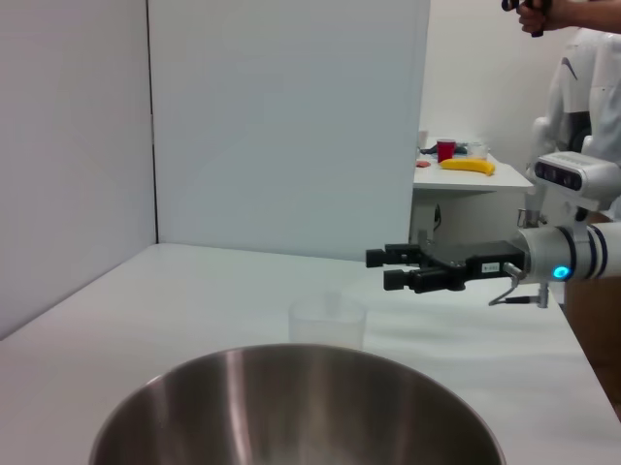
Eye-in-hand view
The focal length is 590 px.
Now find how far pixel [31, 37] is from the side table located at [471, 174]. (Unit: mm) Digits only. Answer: 1590
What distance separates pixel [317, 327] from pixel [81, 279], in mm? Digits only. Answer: 377
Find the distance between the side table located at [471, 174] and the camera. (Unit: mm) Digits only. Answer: 1961
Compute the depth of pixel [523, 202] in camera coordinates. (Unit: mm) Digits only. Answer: 2327
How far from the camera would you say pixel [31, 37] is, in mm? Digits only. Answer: 603
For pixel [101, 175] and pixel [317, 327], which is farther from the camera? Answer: pixel [101, 175]
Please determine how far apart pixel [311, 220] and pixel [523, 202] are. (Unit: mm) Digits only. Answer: 1672
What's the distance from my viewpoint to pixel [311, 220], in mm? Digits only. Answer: 889
